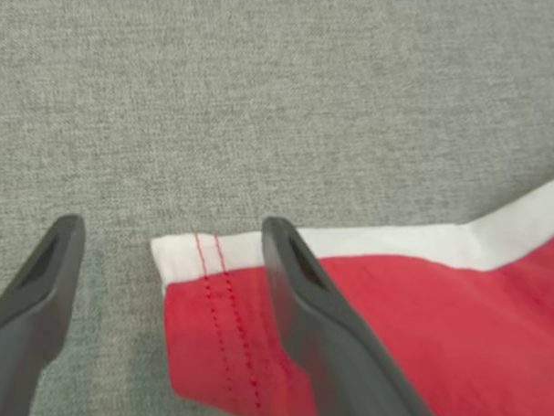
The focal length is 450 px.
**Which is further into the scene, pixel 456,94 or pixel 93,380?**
Pixel 456,94

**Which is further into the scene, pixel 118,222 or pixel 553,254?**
Pixel 553,254

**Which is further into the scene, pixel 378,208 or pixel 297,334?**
Pixel 378,208

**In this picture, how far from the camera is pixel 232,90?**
14.2 cm

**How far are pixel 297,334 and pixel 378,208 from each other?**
7.1 cm

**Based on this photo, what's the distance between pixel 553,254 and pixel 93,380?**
12.9 cm

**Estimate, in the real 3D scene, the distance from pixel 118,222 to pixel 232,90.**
5.6 cm

